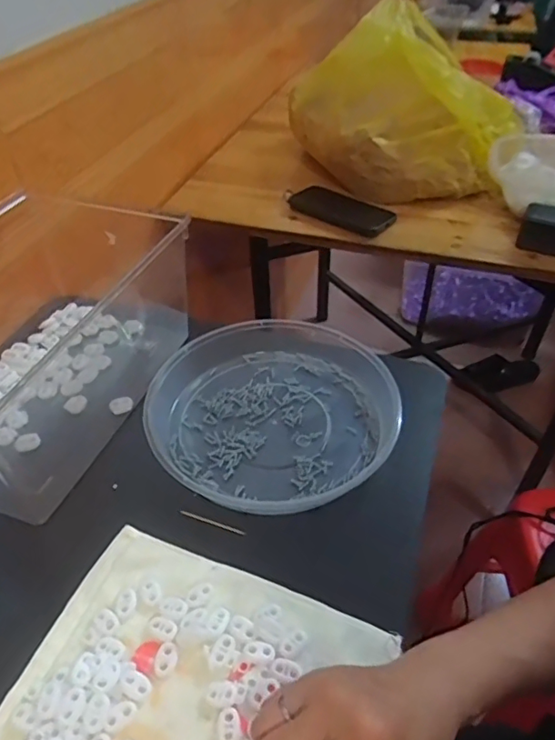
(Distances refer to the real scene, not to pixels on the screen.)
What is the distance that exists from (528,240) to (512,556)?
0.462 metres

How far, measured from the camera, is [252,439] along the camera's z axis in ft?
1.730

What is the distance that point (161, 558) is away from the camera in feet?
1.438

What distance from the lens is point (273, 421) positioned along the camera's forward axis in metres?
0.545

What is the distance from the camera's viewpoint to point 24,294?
0.678 metres

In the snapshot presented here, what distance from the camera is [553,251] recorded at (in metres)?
0.795

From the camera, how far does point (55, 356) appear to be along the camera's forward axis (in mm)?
619

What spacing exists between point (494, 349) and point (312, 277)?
681 millimetres

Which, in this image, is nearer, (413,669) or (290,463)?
(413,669)

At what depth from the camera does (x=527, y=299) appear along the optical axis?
1766 mm

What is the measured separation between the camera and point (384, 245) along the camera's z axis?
2.741ft

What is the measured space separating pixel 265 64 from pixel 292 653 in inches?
53.39

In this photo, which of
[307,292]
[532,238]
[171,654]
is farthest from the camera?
[307,292]

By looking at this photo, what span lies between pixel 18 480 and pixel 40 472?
1.9 centimetres

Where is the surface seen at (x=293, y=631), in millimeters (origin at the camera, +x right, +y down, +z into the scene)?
(11, 188, 393)

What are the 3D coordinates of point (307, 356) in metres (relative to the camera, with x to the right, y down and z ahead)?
(0.033, -0.014, 0.612)

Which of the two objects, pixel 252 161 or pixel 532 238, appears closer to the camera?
pixel 532 238

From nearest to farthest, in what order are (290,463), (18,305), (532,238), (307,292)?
(290,463), (18,305), (532,238), (307,292)

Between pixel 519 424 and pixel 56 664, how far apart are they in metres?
1.254

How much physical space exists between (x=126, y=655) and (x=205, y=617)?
59 mm

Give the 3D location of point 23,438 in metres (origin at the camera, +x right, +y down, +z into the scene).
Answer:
(-0.242, 0.066, 0.528)

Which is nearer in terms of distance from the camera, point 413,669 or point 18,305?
point 413,669

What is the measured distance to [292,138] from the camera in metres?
1.045
